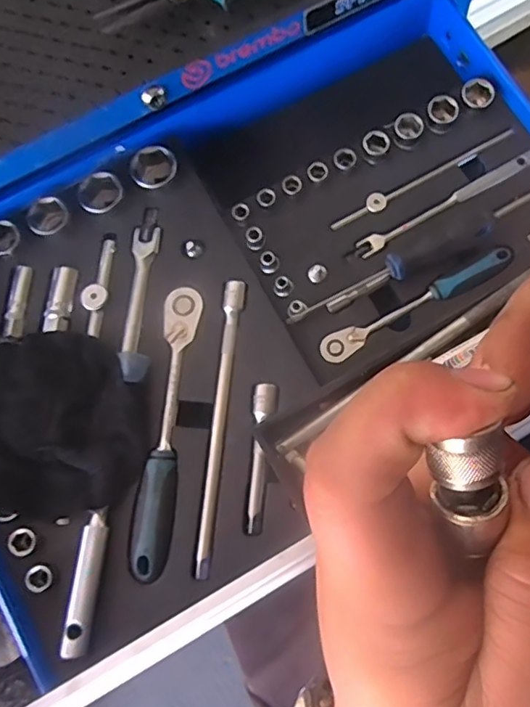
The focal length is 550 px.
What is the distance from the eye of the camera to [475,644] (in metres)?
0.119

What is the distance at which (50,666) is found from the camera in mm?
421

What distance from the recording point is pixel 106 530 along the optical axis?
44.6cm

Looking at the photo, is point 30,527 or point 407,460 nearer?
point 407,460

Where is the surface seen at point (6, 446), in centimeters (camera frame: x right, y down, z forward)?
(-20.0, 7.6, 45.8)

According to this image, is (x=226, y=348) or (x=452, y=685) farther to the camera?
(x=226, y=348)

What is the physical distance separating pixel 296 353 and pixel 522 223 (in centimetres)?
23.0

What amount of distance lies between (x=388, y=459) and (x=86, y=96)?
451 mm

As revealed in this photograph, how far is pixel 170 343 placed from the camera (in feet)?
1.599

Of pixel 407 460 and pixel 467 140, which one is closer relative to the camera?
pixel 407 460

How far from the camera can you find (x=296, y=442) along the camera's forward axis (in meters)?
0.413

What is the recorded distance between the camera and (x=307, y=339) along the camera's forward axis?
1.551 ft

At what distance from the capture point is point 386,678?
118mm

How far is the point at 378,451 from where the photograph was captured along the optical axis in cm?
10.8

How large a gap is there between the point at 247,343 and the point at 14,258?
0.223 m

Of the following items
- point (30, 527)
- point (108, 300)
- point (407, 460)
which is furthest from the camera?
point (108, 300)

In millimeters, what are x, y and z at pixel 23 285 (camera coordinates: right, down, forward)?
(-207, -56, 521)

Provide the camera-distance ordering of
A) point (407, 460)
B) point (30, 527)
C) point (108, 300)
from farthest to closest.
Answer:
1. point (108, 300)
2. point (30, 527)
3. point (407, 460)

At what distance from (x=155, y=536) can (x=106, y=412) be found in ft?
0.350

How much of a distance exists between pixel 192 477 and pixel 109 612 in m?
0.120

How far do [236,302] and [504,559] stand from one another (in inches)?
15.18

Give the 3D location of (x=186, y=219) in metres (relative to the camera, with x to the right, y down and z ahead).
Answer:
(-0.067, -0.117, 0.518)

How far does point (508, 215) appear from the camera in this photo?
0.470 m
